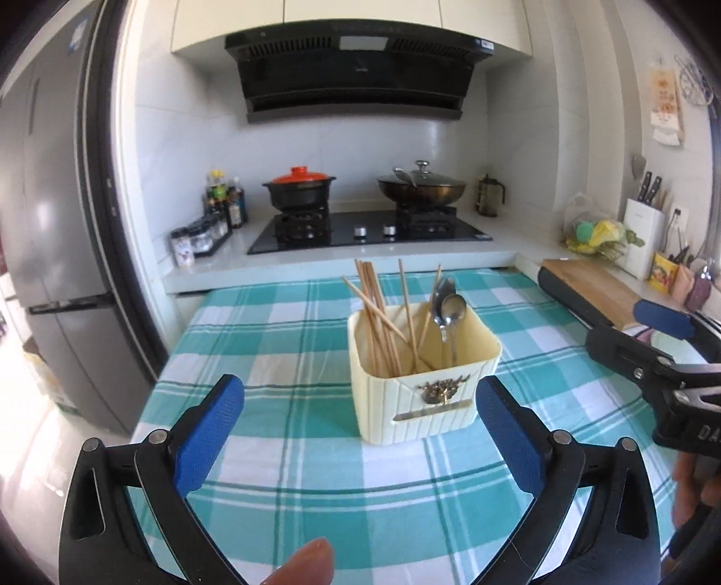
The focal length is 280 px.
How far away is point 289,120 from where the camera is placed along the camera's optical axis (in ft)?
3.183

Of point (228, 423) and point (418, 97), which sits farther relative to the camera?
point (418, 97)

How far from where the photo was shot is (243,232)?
3.192 feet

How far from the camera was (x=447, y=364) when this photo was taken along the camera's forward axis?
0.346 m

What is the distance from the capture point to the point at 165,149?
0.608m

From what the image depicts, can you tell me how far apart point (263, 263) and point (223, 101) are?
85.5 centimetres

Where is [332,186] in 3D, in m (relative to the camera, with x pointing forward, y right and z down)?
(1.137, -0.112, -0.485)

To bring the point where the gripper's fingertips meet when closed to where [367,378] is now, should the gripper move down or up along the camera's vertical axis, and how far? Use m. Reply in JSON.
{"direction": "down", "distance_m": 0.041}

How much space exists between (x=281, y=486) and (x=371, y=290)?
26.8cm

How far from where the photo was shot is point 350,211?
3.872ft

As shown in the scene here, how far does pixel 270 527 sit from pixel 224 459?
0.367 ft

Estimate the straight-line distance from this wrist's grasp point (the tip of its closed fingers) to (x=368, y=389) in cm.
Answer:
14.4

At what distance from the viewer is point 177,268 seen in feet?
2.272

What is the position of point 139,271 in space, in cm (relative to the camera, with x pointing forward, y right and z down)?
(55.4, -56.4, -6.9)

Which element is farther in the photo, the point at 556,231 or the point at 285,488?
the point at 556,231

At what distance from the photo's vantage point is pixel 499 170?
3.402 feet

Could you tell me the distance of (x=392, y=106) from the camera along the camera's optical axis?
0.910m

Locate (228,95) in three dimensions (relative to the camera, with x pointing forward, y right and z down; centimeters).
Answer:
(86.5, -56.0, -87.5)

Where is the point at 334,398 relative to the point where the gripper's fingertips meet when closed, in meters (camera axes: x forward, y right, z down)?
(0.252, -0.034, 0.109)

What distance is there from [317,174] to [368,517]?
0.919 m

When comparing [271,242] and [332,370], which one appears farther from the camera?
[271,242]

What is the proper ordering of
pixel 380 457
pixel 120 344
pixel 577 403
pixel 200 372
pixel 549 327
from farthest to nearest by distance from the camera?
pixel 120 344
pixel 549 327
pixel 200 372
pixel 577 403
pixel 380 457

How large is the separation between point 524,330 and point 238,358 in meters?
0.555

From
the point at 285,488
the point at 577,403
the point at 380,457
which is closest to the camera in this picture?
the point at 285,488

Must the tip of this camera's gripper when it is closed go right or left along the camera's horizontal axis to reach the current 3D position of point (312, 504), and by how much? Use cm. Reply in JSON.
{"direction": "left", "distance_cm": 5.0}

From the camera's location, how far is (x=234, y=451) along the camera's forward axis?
0.295 meters

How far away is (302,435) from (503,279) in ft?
2.100
